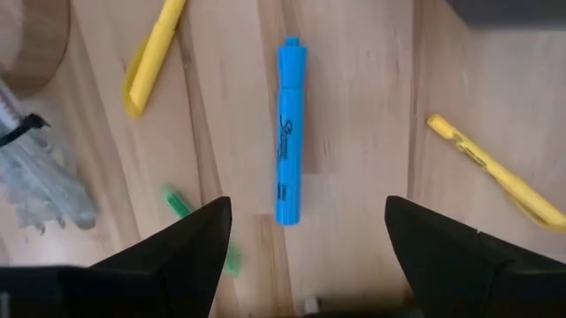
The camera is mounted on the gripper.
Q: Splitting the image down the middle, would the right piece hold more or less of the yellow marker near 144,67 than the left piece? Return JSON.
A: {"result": "less"}
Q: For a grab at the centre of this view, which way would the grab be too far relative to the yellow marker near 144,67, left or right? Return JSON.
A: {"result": "right"}
